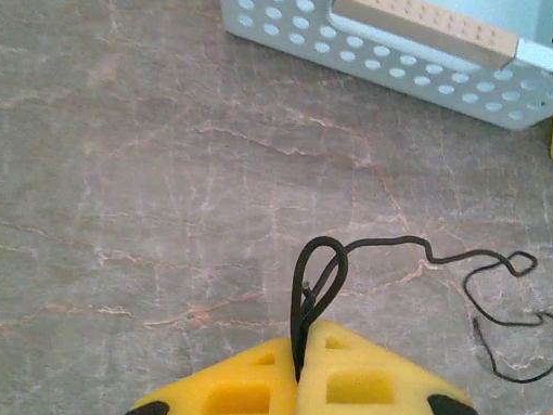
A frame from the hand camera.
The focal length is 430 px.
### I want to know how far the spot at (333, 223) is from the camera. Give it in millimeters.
236 millimeters.

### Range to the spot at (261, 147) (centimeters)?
24.0 centimeters.

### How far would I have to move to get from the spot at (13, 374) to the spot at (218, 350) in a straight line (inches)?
3.8 inches.

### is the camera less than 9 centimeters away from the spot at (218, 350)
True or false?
False.

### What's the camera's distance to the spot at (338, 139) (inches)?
9.7 inches.

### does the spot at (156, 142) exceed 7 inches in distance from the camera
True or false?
True.

